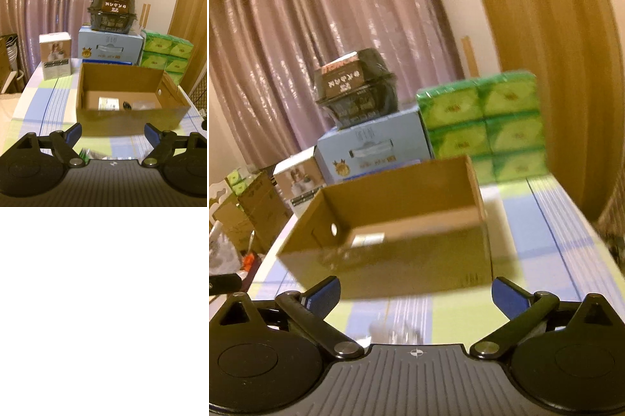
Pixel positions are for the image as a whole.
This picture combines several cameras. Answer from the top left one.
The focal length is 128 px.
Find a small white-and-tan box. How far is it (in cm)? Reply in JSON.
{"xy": [55, 55], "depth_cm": 49.2}
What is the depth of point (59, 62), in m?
0.522
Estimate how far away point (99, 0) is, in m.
0.401
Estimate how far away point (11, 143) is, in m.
0.285
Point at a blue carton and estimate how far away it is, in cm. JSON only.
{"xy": [109, 46], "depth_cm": 52.9}
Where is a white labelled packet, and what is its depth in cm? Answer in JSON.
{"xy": [108, 103], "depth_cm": 47.0}
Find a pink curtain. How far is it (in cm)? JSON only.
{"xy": [46, 15], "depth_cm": 113.0}
